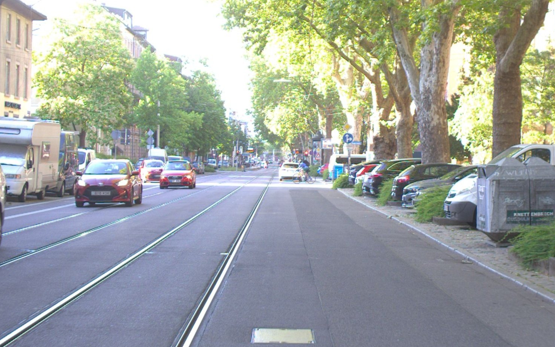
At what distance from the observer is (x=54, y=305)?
1281 cm

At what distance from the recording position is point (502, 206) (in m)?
23.3

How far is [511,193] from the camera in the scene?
76.3 feet

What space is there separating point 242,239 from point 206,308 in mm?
10512

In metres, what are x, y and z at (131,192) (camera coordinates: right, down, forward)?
(-4.51, 0.59, 39.60)

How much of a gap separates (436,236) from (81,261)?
1112cm

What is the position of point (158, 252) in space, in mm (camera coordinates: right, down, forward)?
(-1864, 1234, 20100)

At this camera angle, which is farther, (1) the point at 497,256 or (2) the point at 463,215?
(2) the point at 463,215

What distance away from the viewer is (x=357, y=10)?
182 ft

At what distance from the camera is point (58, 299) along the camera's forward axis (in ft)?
43.8

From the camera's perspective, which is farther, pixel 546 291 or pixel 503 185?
pixel 503 185

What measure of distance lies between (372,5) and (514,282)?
34.1m

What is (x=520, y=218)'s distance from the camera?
76.3ft

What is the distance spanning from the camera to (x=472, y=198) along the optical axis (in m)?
28.4

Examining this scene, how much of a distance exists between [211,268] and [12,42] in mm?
55005

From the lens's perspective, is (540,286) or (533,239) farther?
(533,239)

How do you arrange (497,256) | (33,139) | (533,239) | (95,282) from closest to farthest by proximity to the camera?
(95,282), (533,239), (497,256), (33,139)

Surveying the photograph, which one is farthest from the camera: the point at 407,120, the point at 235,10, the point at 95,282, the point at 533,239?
the point at 407,120

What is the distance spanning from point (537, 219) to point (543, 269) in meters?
4.97

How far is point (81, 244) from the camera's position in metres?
21.3

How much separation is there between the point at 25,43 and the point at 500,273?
58266mm

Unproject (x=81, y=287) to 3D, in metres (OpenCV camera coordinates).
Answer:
(-2.22, 1.29, 14.63)

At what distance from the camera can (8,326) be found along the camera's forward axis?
37.3ft
